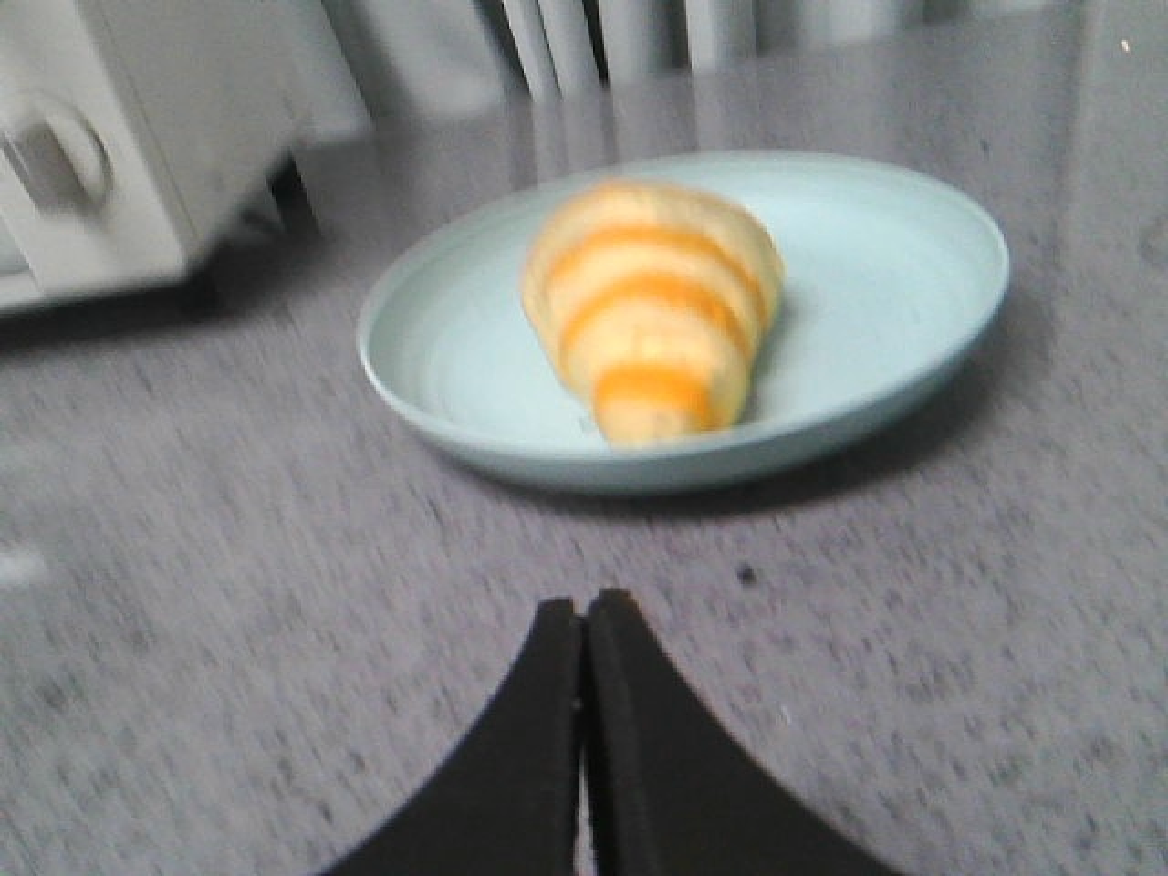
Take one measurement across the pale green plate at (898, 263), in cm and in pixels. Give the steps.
True size ≈ 18.5 cm
Opposite edges: (366, 371), (1009, 272)
Size in the image = sqrt((1009 - 366)^2 + (371 - 272)^2) = 651 px
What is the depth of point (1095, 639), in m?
0.176
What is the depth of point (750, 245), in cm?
27.4
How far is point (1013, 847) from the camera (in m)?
0.145
